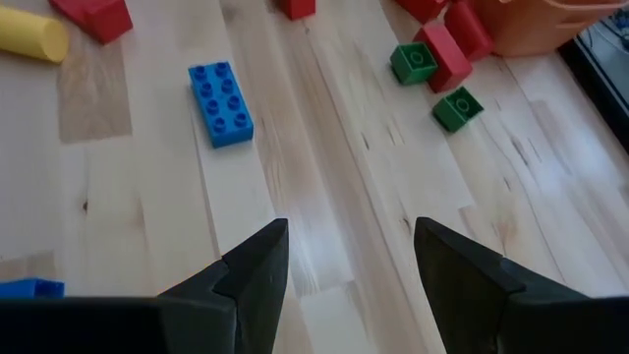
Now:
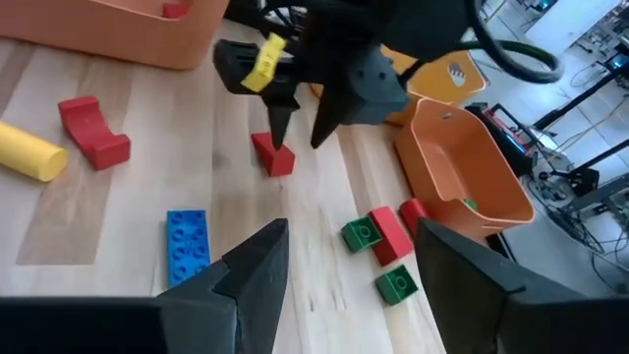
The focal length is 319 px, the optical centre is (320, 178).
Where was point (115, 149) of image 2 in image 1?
[111, 13]
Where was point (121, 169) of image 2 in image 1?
[129, 40]
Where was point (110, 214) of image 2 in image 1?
[133, 85]
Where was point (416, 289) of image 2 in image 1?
[480, 110]
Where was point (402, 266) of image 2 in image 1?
[462, 88]
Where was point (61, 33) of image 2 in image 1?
out of view
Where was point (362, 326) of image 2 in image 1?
[425, 157]
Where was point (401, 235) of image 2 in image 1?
[456, 54]
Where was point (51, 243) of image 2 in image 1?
[86, 120]
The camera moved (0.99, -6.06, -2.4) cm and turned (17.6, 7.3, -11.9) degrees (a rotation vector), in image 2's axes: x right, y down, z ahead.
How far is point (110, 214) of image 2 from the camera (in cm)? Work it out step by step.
Match in image 1: (133, 85)
Lens distortion: small
With the camera's turn undone = (133, 85) rotated by (-17.6, -7.3, 11.9) degrees = (102, 141)
Shift in y = 141 - 214 = -73 px
Pixels from centre = 141 - 178 = -37 px
Depth = (focal length * move down - pixels from centre * move ahead) / shift = (319 * (-6.06) - (-37) * (-2.4)) / (-73) = (-1933.14 - 88.8) / (-73) = -2021.94 / (-73) = 27.7 cm
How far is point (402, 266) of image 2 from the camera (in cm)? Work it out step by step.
Match in image 1: (462, 88)
Lens distortion: small
With the camera's turn undone = (462, 88) rotated by (-17.6, -7.3, 11.9) degrees = (417, 214)
Shift in y = 214 - 266 = -52 px
Pixels from centre = 214 - 178 = 36 px
Depth = (focal length * move down - pixels from centre * move ahead) / shift = (319 * (-6.06) - 36 * (-2.4)) / (-52) = (-1933.14 - (-86.4)) / (-52) = -1846.74 / (-52) = 35.5 cm
